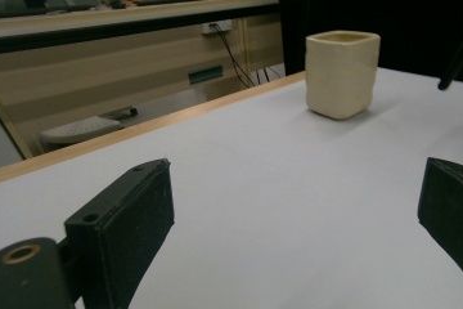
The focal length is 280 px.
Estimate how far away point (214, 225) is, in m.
0.243
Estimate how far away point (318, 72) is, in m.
0.385
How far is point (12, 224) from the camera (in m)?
0.261
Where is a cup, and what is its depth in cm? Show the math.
Position in the image: (342, 71)
Edges: (306, 75), (374, 75)
Apparent size = 374 - 306 = 68 px
Physical size ~ 9.4 cm
Distance = focal length * physical size / apparent size = 280 * 9.4 / 68 = 38.7 cm
